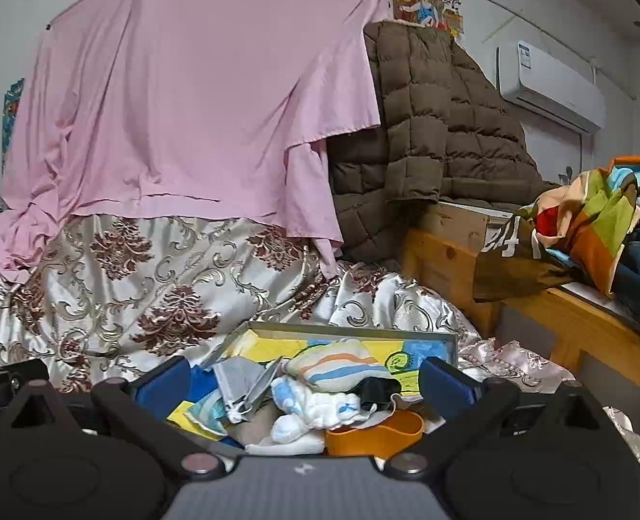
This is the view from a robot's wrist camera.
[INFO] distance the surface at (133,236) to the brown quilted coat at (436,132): 27.3 inches
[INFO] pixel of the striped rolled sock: (335,366)
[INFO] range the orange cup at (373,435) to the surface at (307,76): 36.1 inches
